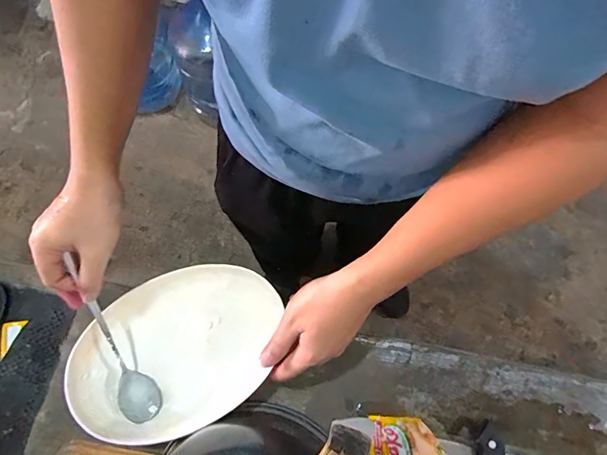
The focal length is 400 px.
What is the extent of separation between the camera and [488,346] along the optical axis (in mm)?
1261

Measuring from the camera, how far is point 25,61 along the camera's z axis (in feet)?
5.013

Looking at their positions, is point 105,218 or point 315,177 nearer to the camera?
point 105,218

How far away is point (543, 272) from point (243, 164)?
1.254 metres

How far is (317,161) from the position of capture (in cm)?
37.7

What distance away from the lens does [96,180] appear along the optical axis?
35.7cm

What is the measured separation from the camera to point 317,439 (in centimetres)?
43.0

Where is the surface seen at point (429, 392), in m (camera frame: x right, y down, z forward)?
(0.139, 0.184, 0.459)

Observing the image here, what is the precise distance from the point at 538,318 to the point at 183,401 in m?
1.252

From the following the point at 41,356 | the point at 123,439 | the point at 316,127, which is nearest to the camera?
the point at 316,127

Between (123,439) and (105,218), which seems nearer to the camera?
(105,218)

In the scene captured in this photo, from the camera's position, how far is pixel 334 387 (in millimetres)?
452

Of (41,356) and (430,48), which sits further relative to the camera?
(41,356)

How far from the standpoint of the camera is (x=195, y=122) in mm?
1393

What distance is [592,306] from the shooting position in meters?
1.350

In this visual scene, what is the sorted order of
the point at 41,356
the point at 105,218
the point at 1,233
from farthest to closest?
the point at 1,233 → the point at 41,356 → the point at 105,218

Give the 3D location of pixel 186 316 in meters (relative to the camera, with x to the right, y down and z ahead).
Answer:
(-0.134, 0.101, 0.451)

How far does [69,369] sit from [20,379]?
0.092 metres

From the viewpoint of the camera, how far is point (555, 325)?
4.305ft

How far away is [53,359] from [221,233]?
0.904 meters

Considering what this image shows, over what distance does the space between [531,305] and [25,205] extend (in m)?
1.759

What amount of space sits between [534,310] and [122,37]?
4.627ft

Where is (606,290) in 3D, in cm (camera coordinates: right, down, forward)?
(99.2, 20.8, 139.1)
